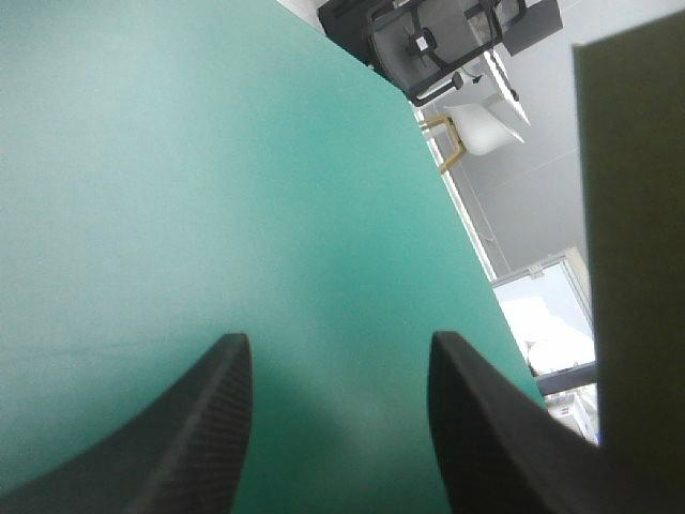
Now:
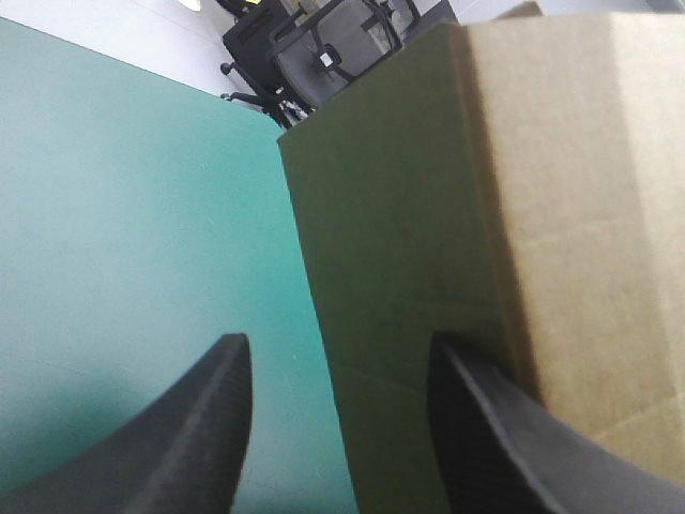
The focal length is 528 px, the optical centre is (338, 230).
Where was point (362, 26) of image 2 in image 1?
[465, 13]
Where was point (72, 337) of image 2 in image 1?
[293, 282]
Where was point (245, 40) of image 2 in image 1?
[340, 14]
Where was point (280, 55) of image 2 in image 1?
[376, 34]
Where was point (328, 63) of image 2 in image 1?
[423, 47]
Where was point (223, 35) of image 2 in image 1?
[318, 8]
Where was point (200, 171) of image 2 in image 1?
[364, 139]
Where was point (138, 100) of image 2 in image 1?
[318, 61]
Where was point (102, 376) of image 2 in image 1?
[315, 323]
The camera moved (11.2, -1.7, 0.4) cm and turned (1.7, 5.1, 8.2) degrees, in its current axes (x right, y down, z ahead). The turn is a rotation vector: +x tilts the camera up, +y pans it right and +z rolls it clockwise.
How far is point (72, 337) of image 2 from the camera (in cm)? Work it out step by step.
Same point in image 1: (293, 282)
Lens distortion: small
Corrected for the turn = (293, 282) rotated by (-1.7, -5.1, -8.2) degrees = (254, 308)
Parallax in x = 254 - 72 = 182 px
Pixels from centre = 254 - 338 = -84 px
Depth = (focal length * move right - pixels from centre * move ahead) / parallax = (528 * 11.2 - (-84) * 0.4) / 182 = (5913.6 - (-33.6)) / 182 = 5947.2 / 182 = 32.7 cm
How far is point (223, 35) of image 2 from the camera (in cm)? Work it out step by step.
Same point in image 1: (318, 8)
Lens distortion: small
Corrected for the turn = (318, 8) rotated by (-1.7, -5.1, -8.2) degrees = (241, 33)
Parallax in x = 241 - 223 = 18 px
Pixels from centre = 241 - 338 = -97 px
Depth = (focal length * move right - pixels from centre * move ahead) / parallax = (528 * 11.2 - (-97) * 0.4) / 18 = (5913.6 - (-38.8)) / 18 = 5952.4 / 18 = 330.7 cm
